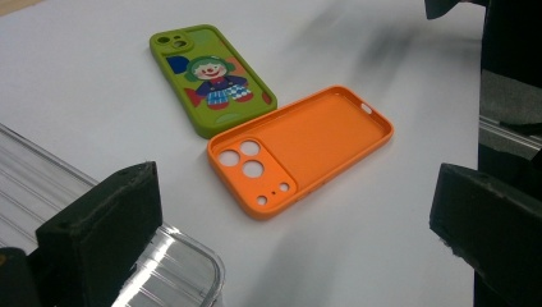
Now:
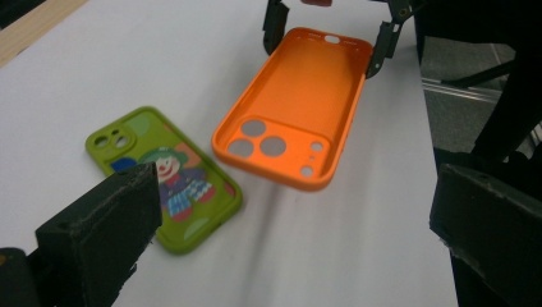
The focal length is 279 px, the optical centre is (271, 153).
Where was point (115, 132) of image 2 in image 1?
[177, 37]
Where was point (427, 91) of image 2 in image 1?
[482, 129]
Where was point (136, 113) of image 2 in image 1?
[199, 28]
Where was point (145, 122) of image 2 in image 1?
[204, 36]
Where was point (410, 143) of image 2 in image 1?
[455, 112]
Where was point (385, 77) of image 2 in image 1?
[441, 56]
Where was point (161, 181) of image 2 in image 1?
[207, 79]
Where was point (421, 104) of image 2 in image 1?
[474, 84]
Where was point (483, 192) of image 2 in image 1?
on the gripper
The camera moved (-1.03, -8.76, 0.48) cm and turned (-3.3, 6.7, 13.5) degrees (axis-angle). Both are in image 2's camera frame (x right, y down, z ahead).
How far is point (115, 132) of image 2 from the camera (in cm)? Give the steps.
Match in image 1: (177, 37)
Lens distortion: small
Corrected for the turn = (177, 37) rotated by (3.3, -6.7, -13.5) degrees = (107, 42)
Shift in y = 42 − 132 = -90 px
Pixels from centre = 42 − 153 = -111 px
Depth = (focal length × move down − pixels from centre × move ahead) ÷ shift = (279 × (-8.76) − (-111) × 0.48) ÷ (-90) = (-2444.04 − (-53.28)) ÷ (-90) = -2390.76 ÷ (-90) = 26.6 cm
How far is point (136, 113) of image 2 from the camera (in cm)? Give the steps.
Match in image 1: (199, 28)
Lens distortion: small
Corrected for the turn = (199, 28) rotated by (3.3, -6.7, -13.5) degrees = (129, 28)
Shift in y = 28 − 113 = -85 px
Pixels from centre = 28 − 153 = -125 px
Depth = (focal length × move down − pixels from centre × move ahead) ÷ shift = (279 × (-8.76) − (-125) × 0.48) ÷ (-85) = (-2444.04 − (-60)) ÷ (-85) = -2384.04 ÷ (-85) = 28.0 cm
